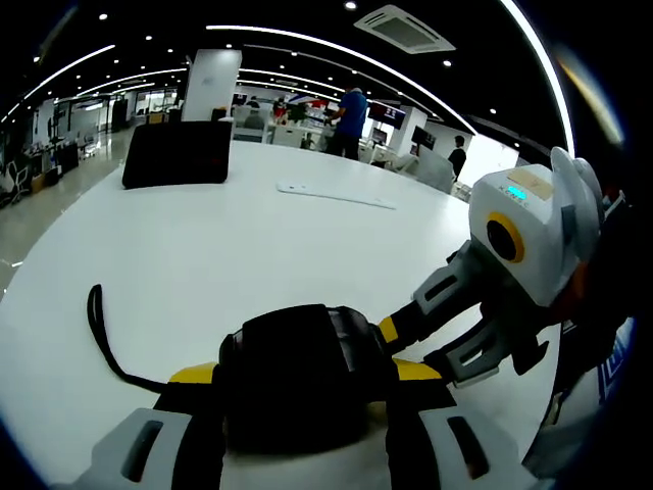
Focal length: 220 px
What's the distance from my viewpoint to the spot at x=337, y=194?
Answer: It's 18.5 in away.
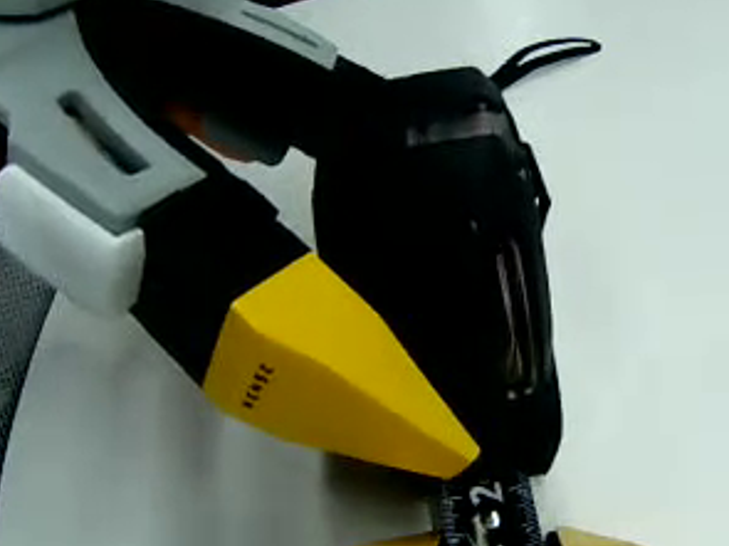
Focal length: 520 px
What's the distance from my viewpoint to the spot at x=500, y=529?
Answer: It's 4.1 in away.
